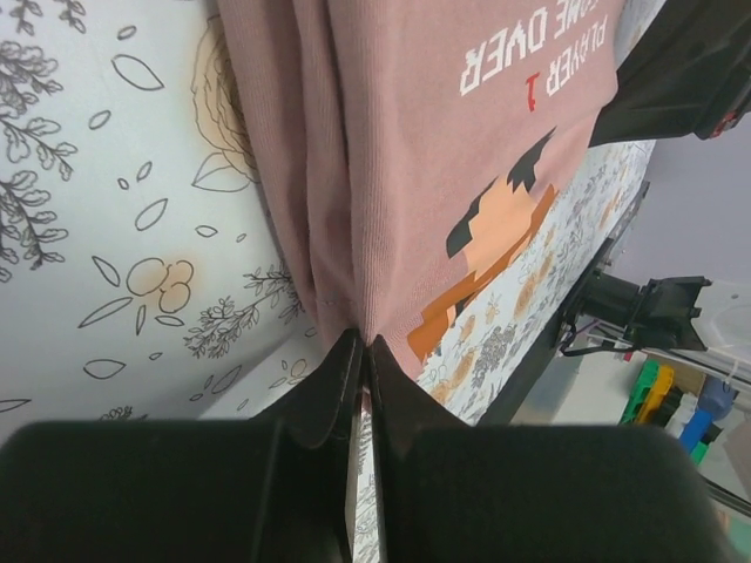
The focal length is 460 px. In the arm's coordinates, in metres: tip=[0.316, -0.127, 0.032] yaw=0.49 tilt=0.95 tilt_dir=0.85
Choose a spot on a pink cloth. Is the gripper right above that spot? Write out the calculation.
Pink cloth: at (403, 117)
Where the gripper would land: (316, 317)
Error right in the image ≈ 0.010 m
Error up in the image ≈ 0.070 m
Image right, in the arm's axes = (cos(yaw), sin(yaw)) = (cos(0.49), sin(0.49)) = (0.882, 0.471)
Image up, in the arm's axes = (-sin(yaw), cos(yaw)) = (-0.471, 0.882)
Move = error right × image right + error up × image up = 0.010 × (0.882, 0.471) + 0.070 × (-0.471, 0.882) = (-0.024, 0.066) m
Goal = tip + move = (0.316, -0.127) + (-0.024, 0.066) = (0.292, -0.061) m
Distance to move = √((-0.024)² + 0.066²) = 0.070 m
Lined up (within 0.02 m)? 0.070 ≥ 0.02, so no
